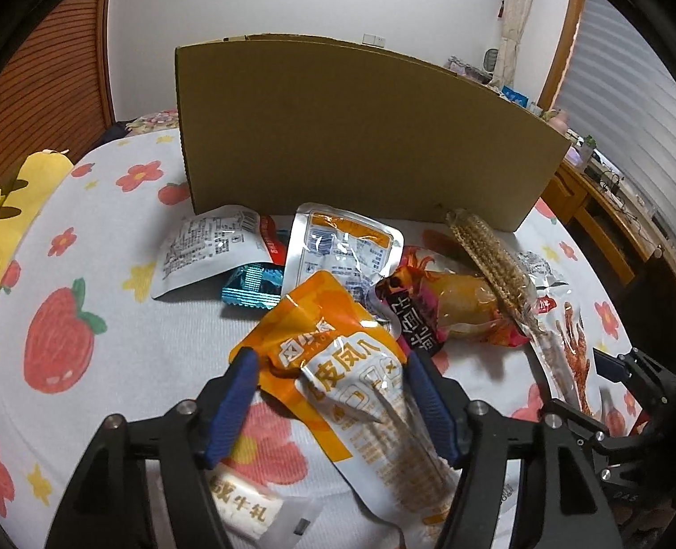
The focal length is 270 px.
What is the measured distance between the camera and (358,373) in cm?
10.5

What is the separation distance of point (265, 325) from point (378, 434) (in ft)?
0.226

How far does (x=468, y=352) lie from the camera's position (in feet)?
0.483

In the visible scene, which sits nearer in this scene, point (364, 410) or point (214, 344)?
point (364, 410)

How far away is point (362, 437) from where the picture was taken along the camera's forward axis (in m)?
0.099

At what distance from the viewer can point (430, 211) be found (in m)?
0.211

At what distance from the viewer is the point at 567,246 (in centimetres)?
27.4

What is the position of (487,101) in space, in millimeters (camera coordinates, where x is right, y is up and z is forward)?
(96, 112, 130)

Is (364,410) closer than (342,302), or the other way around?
(364,410)

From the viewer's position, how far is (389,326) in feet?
0.438

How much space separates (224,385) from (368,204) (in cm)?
15.8

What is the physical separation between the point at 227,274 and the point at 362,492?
13.4cm

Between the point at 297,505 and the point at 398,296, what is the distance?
0.371 feet

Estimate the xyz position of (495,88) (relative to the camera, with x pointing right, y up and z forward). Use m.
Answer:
(1.138, 1.359, 1.390)

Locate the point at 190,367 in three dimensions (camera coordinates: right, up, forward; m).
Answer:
(-0.071, -0.045, 0.114)

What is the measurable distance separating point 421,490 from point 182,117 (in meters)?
0.221

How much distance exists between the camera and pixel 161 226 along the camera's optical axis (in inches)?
6.61

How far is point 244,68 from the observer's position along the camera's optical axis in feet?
0.344

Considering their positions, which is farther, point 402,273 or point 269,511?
point 402,273

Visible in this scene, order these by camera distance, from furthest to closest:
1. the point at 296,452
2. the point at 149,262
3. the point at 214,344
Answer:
1. the point at 149,262
2. the point at 214,344
3. the point at 296,452

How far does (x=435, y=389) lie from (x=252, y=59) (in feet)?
0.551

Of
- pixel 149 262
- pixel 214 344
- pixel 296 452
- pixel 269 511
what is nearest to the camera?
pixel 269 511

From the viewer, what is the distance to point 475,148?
0.533ft
